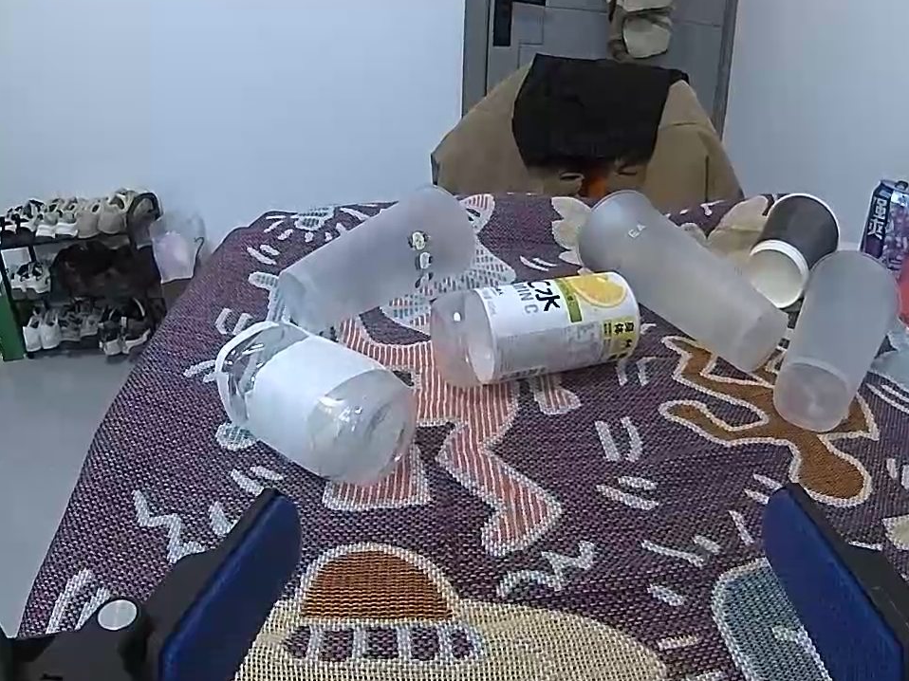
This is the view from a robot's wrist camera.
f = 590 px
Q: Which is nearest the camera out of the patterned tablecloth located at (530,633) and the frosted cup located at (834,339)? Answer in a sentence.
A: For the patterned tablecloth located at (530,633) versus the frosted cup located at (834,339), closer to the camera is the patterned tablecloth.
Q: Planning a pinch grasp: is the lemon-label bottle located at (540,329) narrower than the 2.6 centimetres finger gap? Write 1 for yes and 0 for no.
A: 0
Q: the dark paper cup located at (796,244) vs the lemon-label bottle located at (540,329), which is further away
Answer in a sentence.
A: Between the dark paper cup located at (796,244) and the lemon-label bottle located at (540,329), the more distant from the lens is the dark paper cup.
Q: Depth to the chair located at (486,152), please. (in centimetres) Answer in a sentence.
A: The z-distance from the camera to the chair located at (486,152) is 111.9 centimetres.
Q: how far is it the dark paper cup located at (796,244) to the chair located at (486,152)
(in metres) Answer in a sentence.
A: The direct distance between the dark paper cup located at (796,244) and the chair located at (486,152) works out to 0.751 metres.
